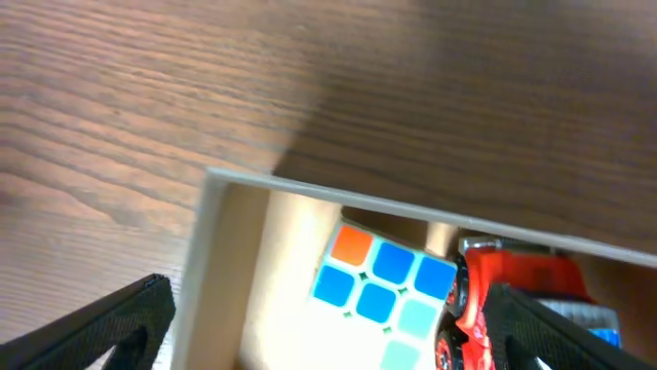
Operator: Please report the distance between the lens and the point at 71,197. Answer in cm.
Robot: 21.1 cm
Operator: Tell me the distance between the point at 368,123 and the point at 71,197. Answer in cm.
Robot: 19.4 cm
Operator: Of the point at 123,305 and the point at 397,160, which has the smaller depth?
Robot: the point at 123,305
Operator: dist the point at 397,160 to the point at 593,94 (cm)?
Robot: 12.5 cm
